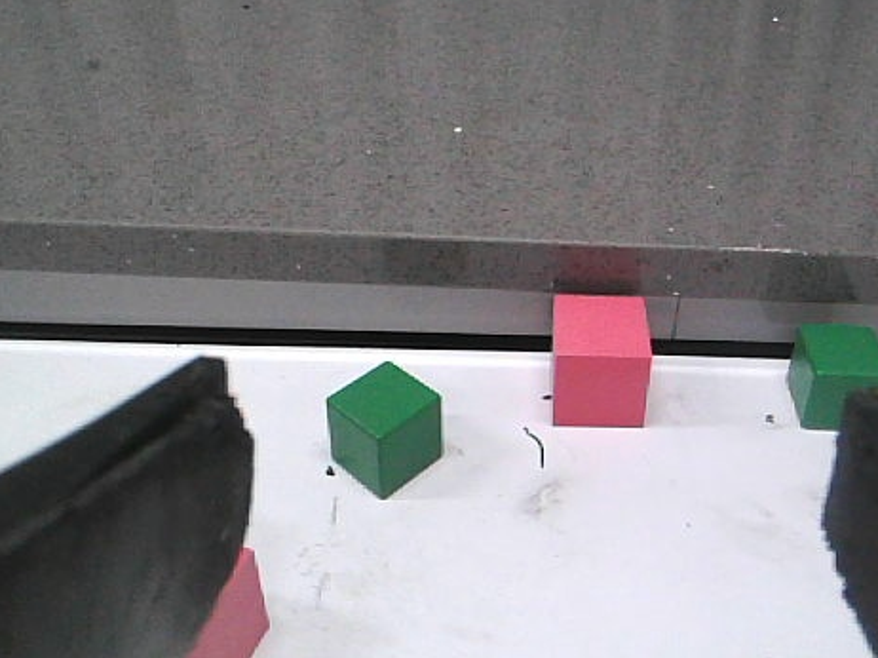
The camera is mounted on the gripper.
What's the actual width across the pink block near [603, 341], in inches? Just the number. 2.3
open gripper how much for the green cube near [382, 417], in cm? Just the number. 6.9
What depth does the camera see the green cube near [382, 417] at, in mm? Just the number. 527
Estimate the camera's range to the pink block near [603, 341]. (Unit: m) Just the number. 0.574
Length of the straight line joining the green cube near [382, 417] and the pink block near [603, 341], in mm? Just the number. 140
